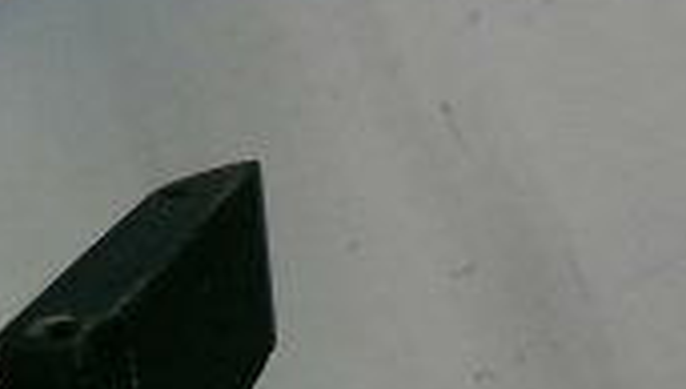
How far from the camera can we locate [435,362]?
229mm

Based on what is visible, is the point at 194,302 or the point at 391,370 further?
the point at 391,370

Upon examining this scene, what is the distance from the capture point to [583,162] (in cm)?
23.1

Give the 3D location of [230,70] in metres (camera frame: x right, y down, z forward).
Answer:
(-0.030, -0.035, 0.250)

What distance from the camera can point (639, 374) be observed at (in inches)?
8.65

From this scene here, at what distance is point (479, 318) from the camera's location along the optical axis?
0.751 feet

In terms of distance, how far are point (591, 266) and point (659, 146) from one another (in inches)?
1.51

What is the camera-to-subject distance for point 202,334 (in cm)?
8.7

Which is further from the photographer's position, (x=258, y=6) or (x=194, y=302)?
(x=258, y=6)

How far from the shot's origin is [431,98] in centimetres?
24.0

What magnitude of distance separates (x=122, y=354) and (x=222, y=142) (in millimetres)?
177

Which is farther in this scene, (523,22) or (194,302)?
(523,22)

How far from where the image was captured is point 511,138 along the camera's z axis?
0.235 meters

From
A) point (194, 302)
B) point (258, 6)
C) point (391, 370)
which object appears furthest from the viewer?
point (258, 6)

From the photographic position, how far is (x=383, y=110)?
242 mm

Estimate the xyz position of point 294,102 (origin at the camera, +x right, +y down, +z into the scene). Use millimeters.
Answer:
(-12, -25, 246)

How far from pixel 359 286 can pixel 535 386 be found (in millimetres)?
53

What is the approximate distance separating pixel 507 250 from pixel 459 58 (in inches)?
2.18

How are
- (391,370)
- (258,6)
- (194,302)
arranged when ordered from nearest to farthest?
(194,302) → (391,370) → (258,6)

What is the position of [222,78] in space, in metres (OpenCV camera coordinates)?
(-0.032, -0.032, 0.250)

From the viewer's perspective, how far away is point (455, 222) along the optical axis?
0.766 feet

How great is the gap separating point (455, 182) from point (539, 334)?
4.6cm
